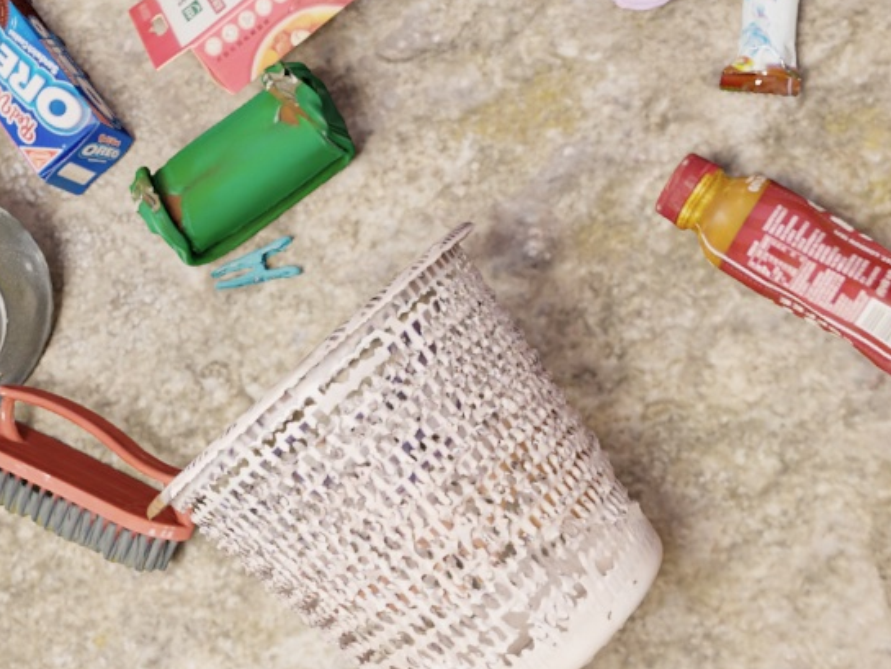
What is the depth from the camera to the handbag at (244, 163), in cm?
88.0
